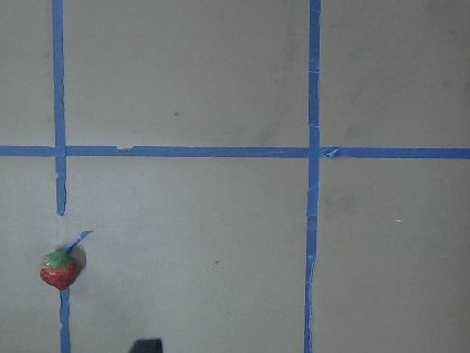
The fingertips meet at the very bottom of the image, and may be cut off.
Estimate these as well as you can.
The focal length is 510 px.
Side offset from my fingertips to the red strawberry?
21.8cm to the left
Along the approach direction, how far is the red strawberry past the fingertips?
31.1cm
